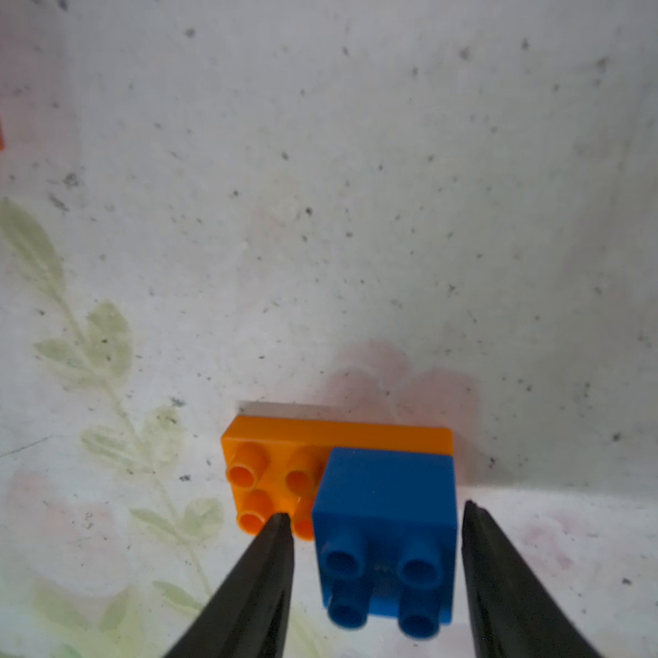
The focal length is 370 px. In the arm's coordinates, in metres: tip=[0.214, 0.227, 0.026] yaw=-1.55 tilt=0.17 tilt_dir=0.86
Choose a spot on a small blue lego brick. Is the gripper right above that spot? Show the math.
Small blue lego brick: at (385, 505)
Spot straight below the gripper: (376, 532)
Offset right in the image ≈ 0.002 m
Offset up in the image ≈ 0.015 m
Image right, in the arm's axes = (cos(yaw), sin(yaw)) = (cos(-1.55), sin(-1.55)) = (0.021, -1.000)
Image up, in the arm's axes = (-sin(yaw), cos(yaw)) = (1.000, 0.021)
Move = offset right × image right + offset up × image up = 0.002 × (0.021, -1.000) + 0.015 × (1.000, 0.021) = (0.015, -0.002) m
Goal = tip + move = (0.214, 0.227) + (0.015, -0.002) = (0.229, 0.225) m
Length of the move = √(0.015² + (-0.002)²) = 0.015 m
Lined up (within 0.02 m)? 0.015 < 0.02, so yes
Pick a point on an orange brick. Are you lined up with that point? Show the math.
Orange brick: at (275, 451)
Spot straight below the gripper: (376, 532)
Offset right in the image ≈ -0.030 m
Offset up in the image ≈ 0.015 m
Image right, in the arm's axes = (cos(yaw), sin(yaw)) = (cos(-1.55), sin(-1.55)) = (0.021, -1.000)
Image up, in the arm's axes = (-sin(yaw), cos(yaw)) = (1.000, 0.021)
Move = offset right × image right + offset up × image up = -0.030 × (0.021, -1.000) + 0.015 × (1.000, 0.021) = (0.014, 0.030) m
Goal = tip + move = (0.214, 0.227) + (0.014, 0.030) = (0.228, 0.257) m
Length of the move = √(0.014² + 0.030²) = 0.033 m
Lined up (within 0.02 m)? 0.033 ≥ 0.02, so no
